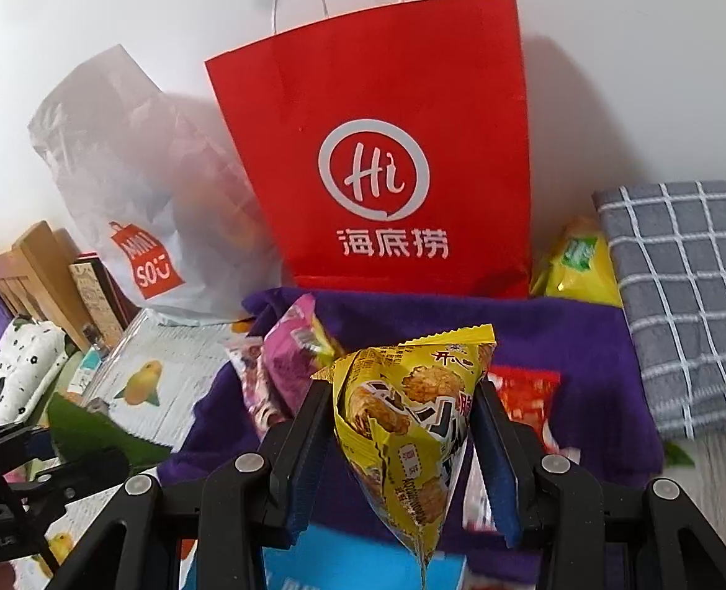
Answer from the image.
Can you tell how far the yellow triangle snack pack seen at column 414, row 424 is from the camera (mm)? Roughly is fine. Reply in plain English. Relative to the camera, the yellow triangle snack pack seen at column 414, row 424 sits at a depth of 89 mm.
How far is the red paper bag seen at column 396, row 144 from where the picture was taken (mm)? Roughly is fine. Reply in plain English. Measured from the camera, the red paper bag seen at column 396, row 144 is 245 mm away.
How far is the surface at column 97, row 432 from where the picture was taken (mm)? Roughly is fine. Reply in plain English. The range from the camera to the surface at column 97, row 432 is 145 mm.
Assess if the surface at column 301, row 512 is at a larger distance from the camera than the surface at column 417, row 231. nope
How far off is the red paper bag seen at column 396, row 144 from the yellow triangle snack pack seen at column 414, row 424 (mm)? Roughly is fine. Reply in plain English. The distance from the yellow triangle snack pack seen at column 414, row 424 to the red paper bag seen at column 396, row 144 is 206 mm.
Under 30 mm from the camera, the surface at column 643, row 504? nope
Need depth of the surface at column 591, row 89 from the camera. I need it in mm. Roughly is fine. Reply in plain English. In camera coordinates, the surface at column 591, row 89 has a depth of 273 mm.
